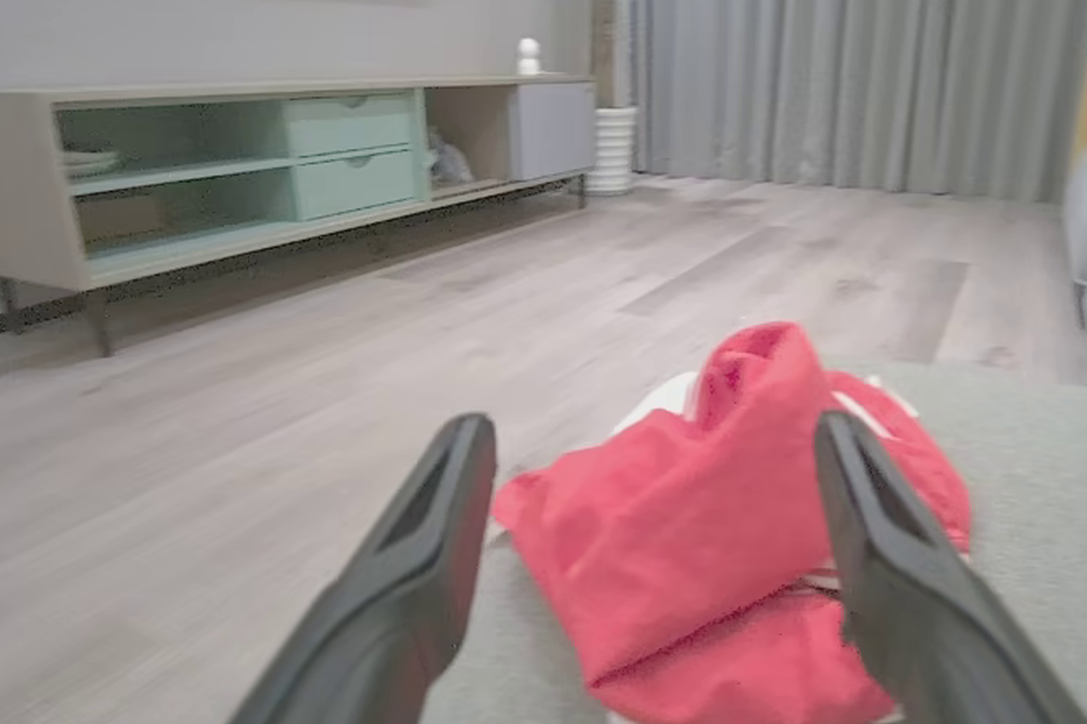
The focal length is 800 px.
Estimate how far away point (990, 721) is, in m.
0.06
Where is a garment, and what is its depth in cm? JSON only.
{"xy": [672, 531], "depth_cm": 24.4}
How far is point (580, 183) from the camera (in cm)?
319.6
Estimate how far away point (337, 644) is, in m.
0.07
